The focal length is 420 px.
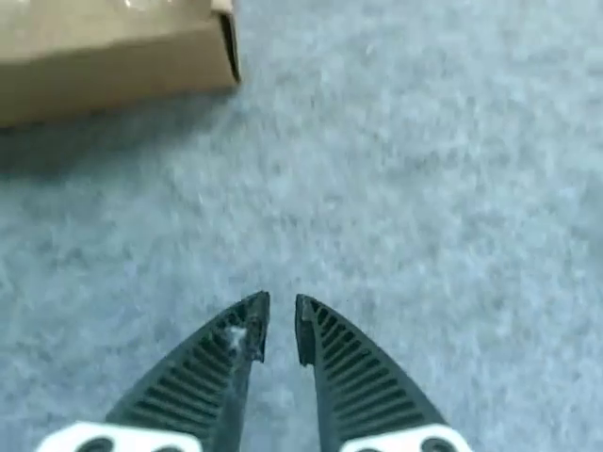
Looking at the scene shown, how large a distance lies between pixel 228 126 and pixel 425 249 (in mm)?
85

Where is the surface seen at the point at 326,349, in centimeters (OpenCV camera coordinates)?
(0.3, 3.0, 10.4)

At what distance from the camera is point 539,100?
0.165 m

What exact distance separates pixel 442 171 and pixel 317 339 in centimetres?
8.4

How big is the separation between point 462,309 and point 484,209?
3.7cm

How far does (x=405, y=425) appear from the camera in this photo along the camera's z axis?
0.269ft

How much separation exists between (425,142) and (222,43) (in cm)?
7.9

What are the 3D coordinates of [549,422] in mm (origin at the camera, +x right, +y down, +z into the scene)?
(76, 62, 136)

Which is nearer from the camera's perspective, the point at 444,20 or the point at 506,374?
the point at 506,374

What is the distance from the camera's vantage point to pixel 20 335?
140mm

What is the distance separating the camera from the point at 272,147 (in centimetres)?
15.8

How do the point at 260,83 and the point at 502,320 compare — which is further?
the point at 260,83

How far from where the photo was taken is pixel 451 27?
0.174m

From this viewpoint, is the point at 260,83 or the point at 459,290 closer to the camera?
the point at 459,290

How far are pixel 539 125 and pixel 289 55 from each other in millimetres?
100

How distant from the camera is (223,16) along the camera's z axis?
12.9 centimetres

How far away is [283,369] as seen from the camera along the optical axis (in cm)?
13.8

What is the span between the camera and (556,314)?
144 mm

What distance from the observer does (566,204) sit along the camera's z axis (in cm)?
15.3

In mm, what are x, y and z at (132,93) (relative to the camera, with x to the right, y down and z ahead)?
(-65, -48, 154)

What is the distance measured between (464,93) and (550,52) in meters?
0.041
